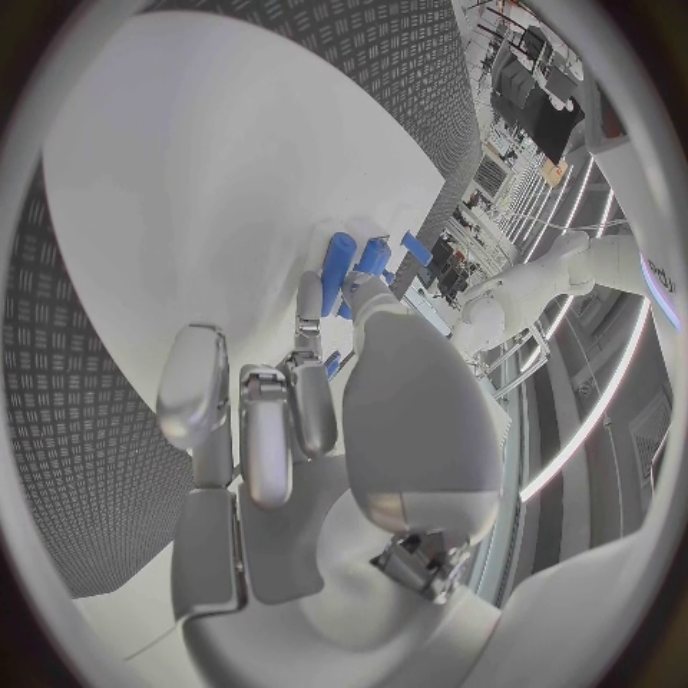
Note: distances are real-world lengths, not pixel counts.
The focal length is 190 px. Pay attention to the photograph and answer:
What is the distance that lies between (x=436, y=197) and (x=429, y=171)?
0.092 meters

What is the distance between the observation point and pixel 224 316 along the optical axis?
0.089m

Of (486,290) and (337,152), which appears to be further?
(486,290)

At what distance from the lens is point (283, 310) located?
12.8 centimetres

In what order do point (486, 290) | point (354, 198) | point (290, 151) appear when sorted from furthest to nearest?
point (486, 290) > point (354, 198) > point (290, 151)

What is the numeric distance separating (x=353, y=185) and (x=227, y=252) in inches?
3.24

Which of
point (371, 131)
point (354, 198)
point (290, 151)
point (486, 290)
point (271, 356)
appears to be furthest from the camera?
point (486, 290)

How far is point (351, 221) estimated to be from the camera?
0.420ft

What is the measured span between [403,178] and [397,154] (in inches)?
1.21

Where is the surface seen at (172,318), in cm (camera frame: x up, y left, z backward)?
(0.8, 7.0, -6.4)

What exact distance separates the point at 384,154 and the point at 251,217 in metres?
0.100

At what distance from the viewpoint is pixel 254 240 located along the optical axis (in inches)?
3.08

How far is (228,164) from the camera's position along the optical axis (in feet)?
0.163

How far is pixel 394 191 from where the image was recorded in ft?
0.481

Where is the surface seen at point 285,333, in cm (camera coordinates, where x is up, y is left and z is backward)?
(0.6, 4.0, -14.8)

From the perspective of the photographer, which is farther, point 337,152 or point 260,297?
point 260,297

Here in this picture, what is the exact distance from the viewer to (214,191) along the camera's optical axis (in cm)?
5.2

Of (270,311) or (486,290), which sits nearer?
(270,311)

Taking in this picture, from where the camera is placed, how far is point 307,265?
12.0cm

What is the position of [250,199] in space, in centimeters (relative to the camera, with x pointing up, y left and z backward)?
(4.6, 3.5, -6.5)

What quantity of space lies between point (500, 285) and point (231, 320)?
0.447m

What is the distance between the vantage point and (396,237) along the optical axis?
0.694 ft

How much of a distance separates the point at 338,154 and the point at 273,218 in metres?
0.045
